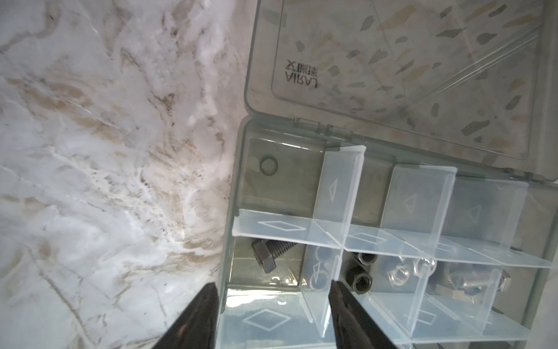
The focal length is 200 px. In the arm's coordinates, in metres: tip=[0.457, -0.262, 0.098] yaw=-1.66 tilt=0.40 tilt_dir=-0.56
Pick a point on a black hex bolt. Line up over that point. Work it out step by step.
Black hex bolt: at (268, 249)
Where the gripper would land: (255, 232)
Offset right in the image ≈ 0.010 m
Offset up in the image ≈ -0.009 m
Image right, in the arm's axes = (cos(yaw), sin(yaw)) = (cos(-1.66), sin(-1.66)) = (-0.089, -0.996)
Image up, in the arm's axes = (-sin(yaw), cos(yaw)) = (0.996, -0.089)
Move = offset right * image right + offset up * image up = 0.010 * (-0.089, -0.996) + (-0.009) * (0.996, -0.089) = (-0.010, -0.009) m
Goal = tip + move = (0.457, -0.262) + (-0.010, -0.009) = (0.447, -0.271) m
Distance to move = sqrt((-0.010)^2 + (-0.009)^2) = 0.013 m
Lined up before the move (within 0.02 m)? 0.013 < 0.02, so yes
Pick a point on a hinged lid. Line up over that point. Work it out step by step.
Hinged lid: at (436, 76)
Where the gripper would land: (255, 232)
Offset right in the image ≈ 0.177 m
Offset up in the image ≈ 0.134 m
Image right, in the arm's axes = (cos(yaw), sin(yaw)) = (cos(-1.66), sin(-1.66)) = (-0.089, -0.996)
Image up, in the arm's axes = (-sin(yaw), cos(yaw)) = (0.996, -0.089)
Move = offset right * image right + offset up * image up = 0.177 * (-0.089, -0.996) + 0.134 * (0.996, -0.089) = (0.118, -0.188) m
Goal = tip + move = (0.457, -0.262) + (0.118, -0.188) = (0.575, -0.450) m
Distance to move = sqrt(0.118^2 + (-0.188)^2) = 0.222 m
Lined up before the move (within 0.02 m)? 0.222 >= 0.02, so no
